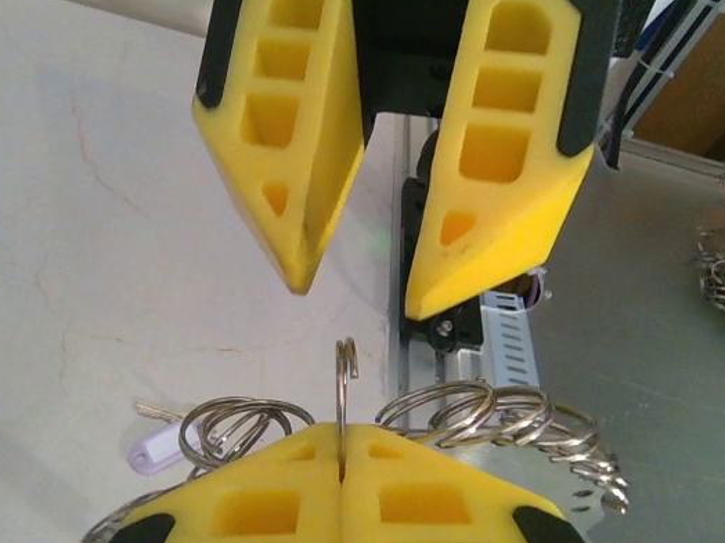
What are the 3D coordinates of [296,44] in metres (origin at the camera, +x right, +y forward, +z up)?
(-0.013, 0.103, 0.044)

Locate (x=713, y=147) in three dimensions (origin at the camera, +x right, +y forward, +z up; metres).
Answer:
(0.624, 0.985, 0.223)

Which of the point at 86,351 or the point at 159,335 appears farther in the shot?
the point at 159,335

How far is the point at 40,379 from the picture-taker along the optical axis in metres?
0.338

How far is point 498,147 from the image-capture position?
96mm

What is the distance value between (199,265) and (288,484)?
1.248ft

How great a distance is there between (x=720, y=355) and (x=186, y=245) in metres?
0.501

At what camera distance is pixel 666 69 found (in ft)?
2.152

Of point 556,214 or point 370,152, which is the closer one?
point 556,214

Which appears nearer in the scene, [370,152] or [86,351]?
[86,351]

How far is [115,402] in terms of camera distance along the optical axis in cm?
34.3

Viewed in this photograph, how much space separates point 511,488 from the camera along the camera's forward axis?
0.232 feet

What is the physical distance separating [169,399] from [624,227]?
524 millimetres

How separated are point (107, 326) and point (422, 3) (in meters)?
0.330

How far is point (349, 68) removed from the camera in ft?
0.381

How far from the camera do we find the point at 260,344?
15.79 inches

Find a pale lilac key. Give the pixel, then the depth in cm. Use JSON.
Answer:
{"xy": [157, 451], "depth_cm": 33.0}

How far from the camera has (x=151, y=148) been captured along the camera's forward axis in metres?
0.504

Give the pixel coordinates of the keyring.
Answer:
(453, 409)
